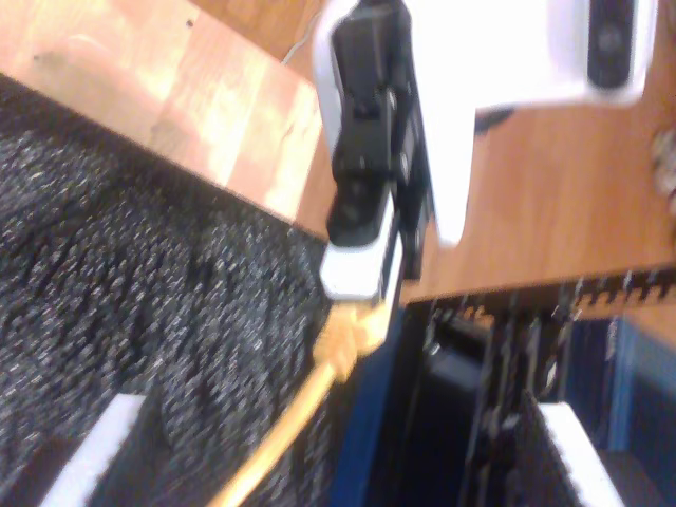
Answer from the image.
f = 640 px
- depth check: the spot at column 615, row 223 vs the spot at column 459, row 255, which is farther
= spot at column 615, row 223
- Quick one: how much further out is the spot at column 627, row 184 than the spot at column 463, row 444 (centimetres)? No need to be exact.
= 205
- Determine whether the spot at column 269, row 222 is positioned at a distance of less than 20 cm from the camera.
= no
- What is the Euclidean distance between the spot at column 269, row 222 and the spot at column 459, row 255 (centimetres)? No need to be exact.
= 145
